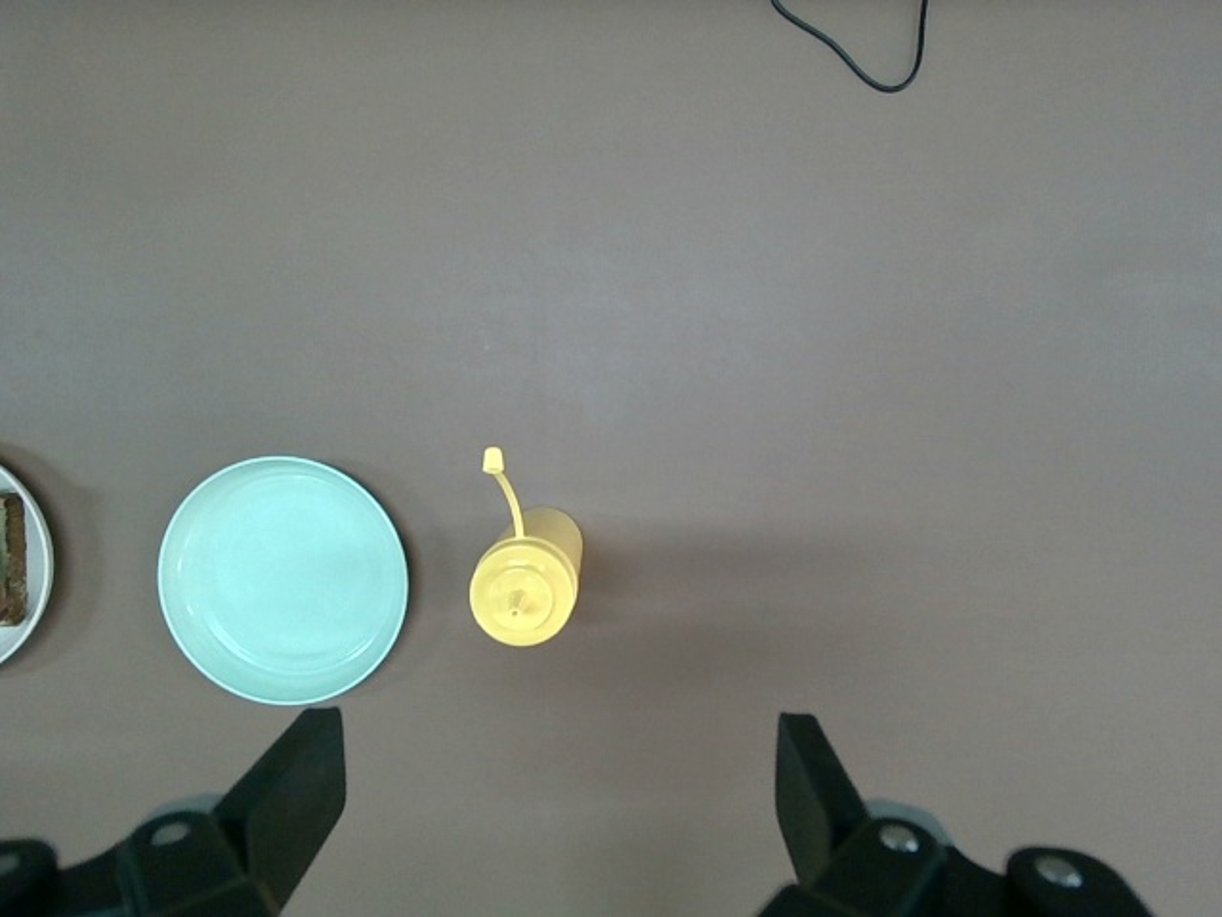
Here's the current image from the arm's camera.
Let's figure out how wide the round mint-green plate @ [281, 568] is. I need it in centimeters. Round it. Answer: That'd be about 20 cm.
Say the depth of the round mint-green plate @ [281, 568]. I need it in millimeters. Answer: It's roughly 594 mm from the lens.
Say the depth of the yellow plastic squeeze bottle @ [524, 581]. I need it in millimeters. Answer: The camera is 423 mm from the yellow plastic squeeze bottle @ [524, 581].
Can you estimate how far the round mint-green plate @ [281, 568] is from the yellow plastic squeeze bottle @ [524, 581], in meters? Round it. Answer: The distance is about 0.28 m.
